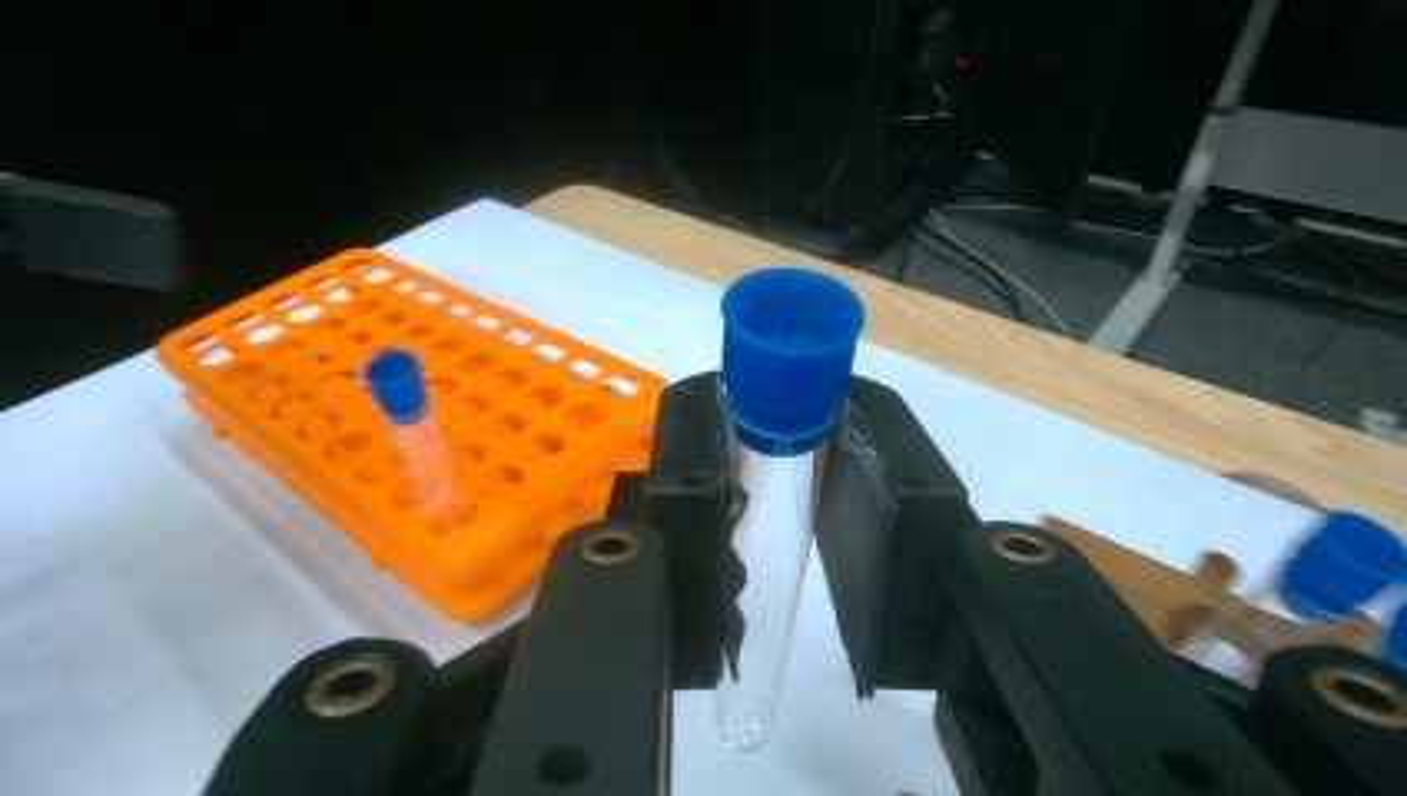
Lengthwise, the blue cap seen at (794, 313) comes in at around 1.9cm.
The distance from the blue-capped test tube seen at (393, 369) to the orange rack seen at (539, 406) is 10.4cm.
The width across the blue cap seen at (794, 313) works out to 1.3cm.
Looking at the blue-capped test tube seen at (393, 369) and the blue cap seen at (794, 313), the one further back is the blue-capped test tube.
